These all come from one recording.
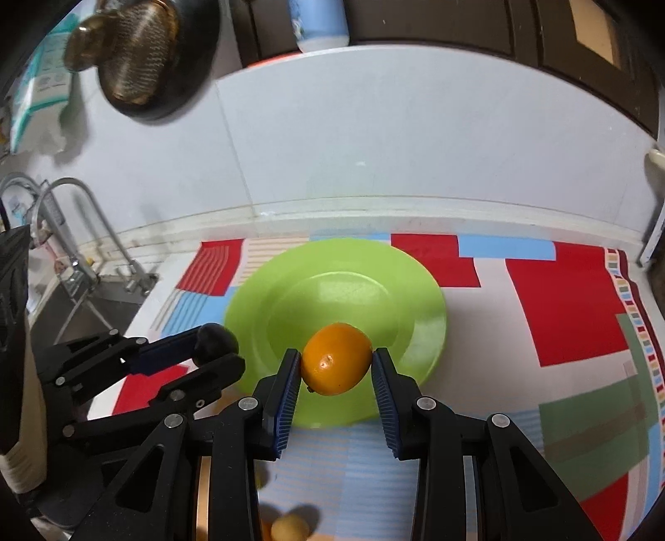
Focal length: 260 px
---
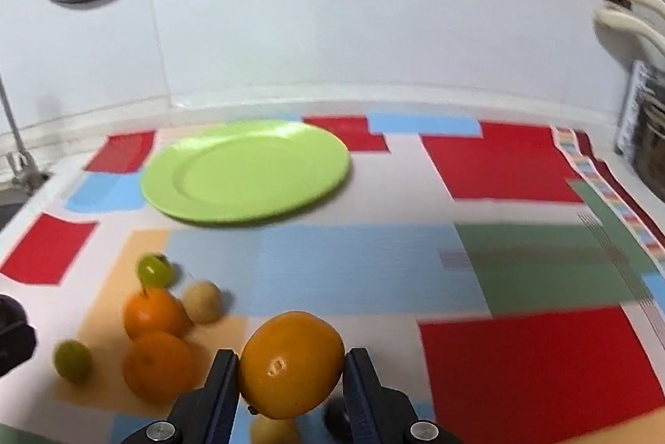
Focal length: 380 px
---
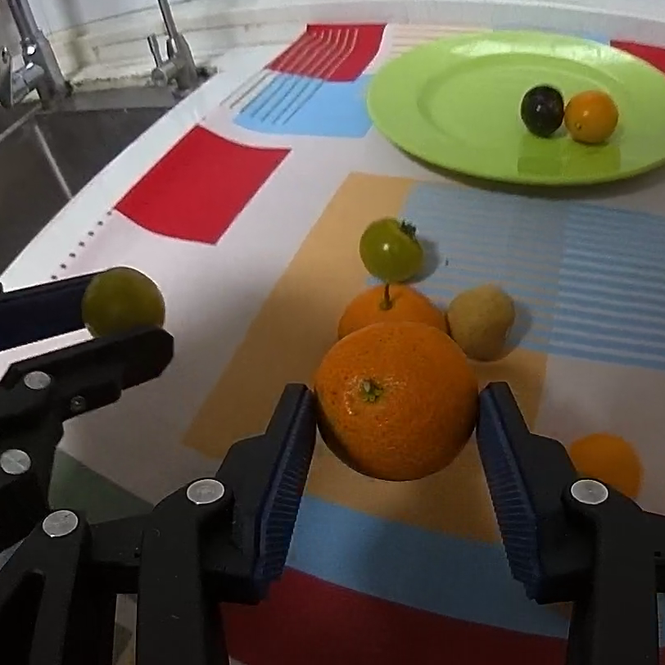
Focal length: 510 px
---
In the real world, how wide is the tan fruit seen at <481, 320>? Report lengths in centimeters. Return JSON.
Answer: {"answer_cm": 2.5}
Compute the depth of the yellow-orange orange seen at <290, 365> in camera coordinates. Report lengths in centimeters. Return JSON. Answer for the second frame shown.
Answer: {"answer_cm": 10.5}
